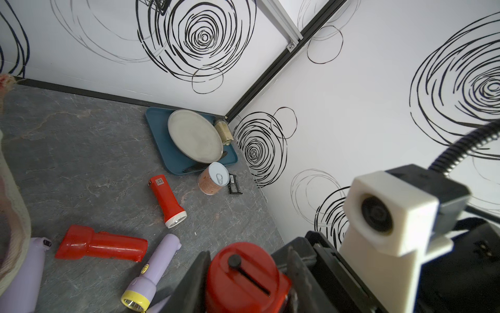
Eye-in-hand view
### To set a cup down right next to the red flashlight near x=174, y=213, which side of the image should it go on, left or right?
Left

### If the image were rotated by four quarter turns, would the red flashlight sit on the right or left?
Left

